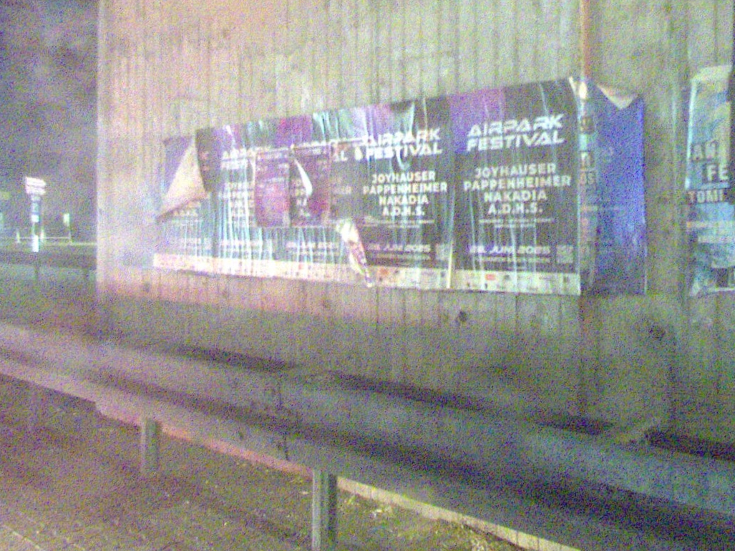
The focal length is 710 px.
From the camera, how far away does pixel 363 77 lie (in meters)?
3.40

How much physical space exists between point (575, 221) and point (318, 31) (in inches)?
66.9

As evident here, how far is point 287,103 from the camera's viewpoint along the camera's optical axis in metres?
3.72

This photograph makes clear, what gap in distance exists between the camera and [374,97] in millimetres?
3367

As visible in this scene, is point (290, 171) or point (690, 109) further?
point (290, 171)

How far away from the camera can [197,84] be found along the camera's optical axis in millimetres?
4237

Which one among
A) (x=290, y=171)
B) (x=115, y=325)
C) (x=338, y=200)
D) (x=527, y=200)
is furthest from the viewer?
(x=115, y=325)

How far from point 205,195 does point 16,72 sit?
15.4 metres

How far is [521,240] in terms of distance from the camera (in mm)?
2880

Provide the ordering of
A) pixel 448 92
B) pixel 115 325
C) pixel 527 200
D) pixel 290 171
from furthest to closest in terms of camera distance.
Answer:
pixel 115 325 → pixel 290 171 → pixel 448 92 → pixel 527 200

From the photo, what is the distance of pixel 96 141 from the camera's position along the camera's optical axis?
4998 millimetres

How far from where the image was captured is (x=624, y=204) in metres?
2.67

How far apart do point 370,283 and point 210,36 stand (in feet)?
6.08

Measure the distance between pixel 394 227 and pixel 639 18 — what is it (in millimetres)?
1355

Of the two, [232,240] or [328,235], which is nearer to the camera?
[328,235]

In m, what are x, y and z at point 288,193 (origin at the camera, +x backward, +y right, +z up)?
(-3.79, -0.42, 0.43)

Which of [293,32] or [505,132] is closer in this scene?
[505,132]

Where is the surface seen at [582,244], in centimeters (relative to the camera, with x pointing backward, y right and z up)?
(-272, 83, 12)

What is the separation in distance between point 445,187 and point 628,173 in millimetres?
800

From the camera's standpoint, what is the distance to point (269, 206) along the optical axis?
385 centimetres

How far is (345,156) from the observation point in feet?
11.4

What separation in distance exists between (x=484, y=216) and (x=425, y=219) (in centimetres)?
31

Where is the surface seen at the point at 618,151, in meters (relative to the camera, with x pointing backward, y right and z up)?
(-2.68, 0.96, 0.46)
